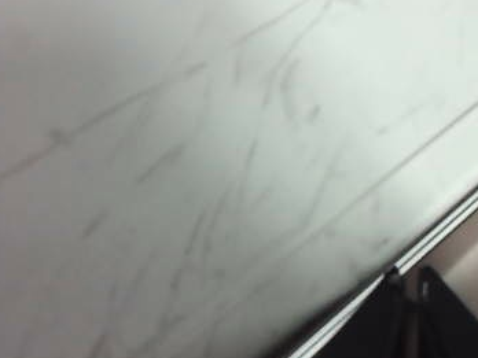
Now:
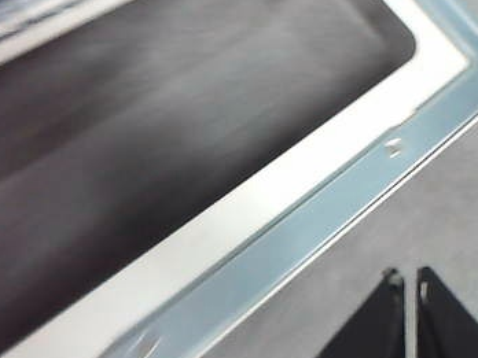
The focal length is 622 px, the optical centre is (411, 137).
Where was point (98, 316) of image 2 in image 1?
out of view
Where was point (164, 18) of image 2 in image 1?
hidden
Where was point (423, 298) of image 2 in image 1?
on the gripper
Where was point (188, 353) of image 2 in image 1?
out of view
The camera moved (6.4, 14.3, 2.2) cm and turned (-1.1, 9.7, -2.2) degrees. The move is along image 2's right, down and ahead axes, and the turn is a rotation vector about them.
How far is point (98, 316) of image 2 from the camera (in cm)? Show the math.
Match in image 1: out of view, so can't triangulate
Depth ≈ 20.8 cm
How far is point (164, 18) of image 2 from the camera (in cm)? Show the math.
Match in image 1: hidden, so can't triangulate
Depth ≈ 29.2 cm
